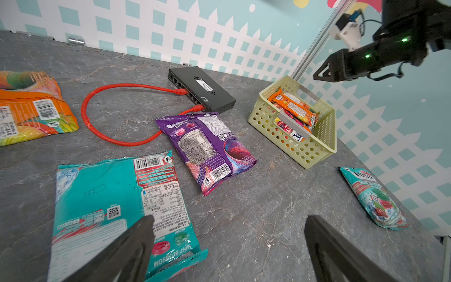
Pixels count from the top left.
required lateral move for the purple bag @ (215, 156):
left
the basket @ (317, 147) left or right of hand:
right
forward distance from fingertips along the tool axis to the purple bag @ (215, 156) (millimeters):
168
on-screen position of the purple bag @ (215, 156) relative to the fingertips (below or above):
above
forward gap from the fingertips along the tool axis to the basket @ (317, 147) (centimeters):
24.3
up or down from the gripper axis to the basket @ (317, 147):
down
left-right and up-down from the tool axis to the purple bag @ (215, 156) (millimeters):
22 left; 64 down
